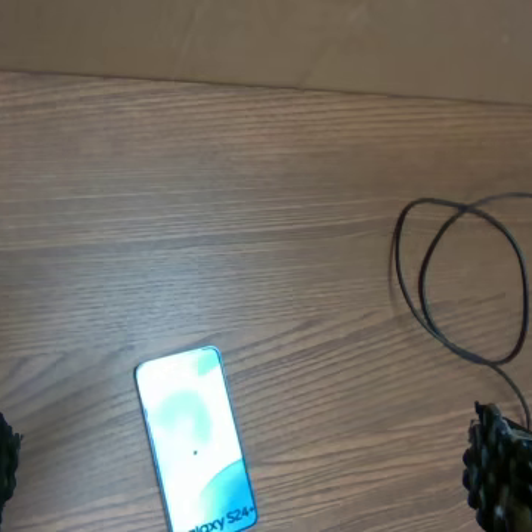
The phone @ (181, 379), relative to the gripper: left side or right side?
Easy: left.
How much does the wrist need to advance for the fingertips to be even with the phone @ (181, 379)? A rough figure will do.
0.26 meters from the fingertips.
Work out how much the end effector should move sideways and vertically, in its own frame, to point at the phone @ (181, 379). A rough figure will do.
Go 0.06 meters to the left and 0.20 meters down.
